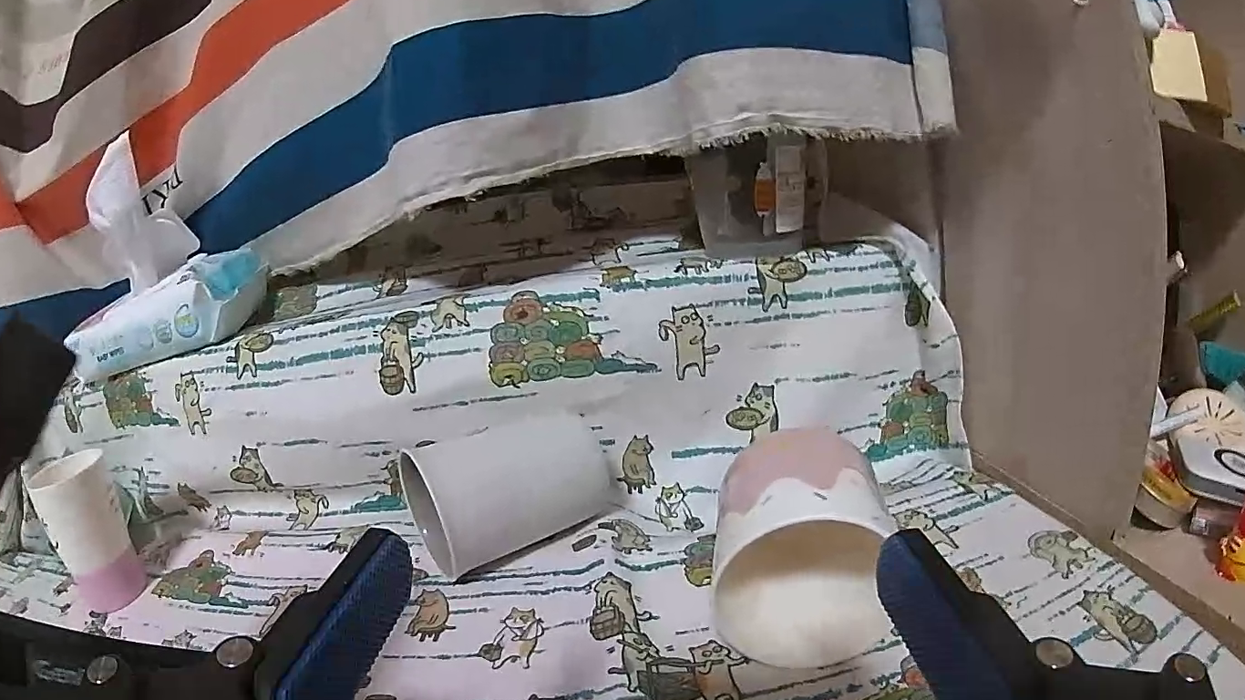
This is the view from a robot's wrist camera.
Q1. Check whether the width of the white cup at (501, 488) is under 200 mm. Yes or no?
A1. yes

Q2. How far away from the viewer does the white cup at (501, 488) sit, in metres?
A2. 0.29 m from the camera.

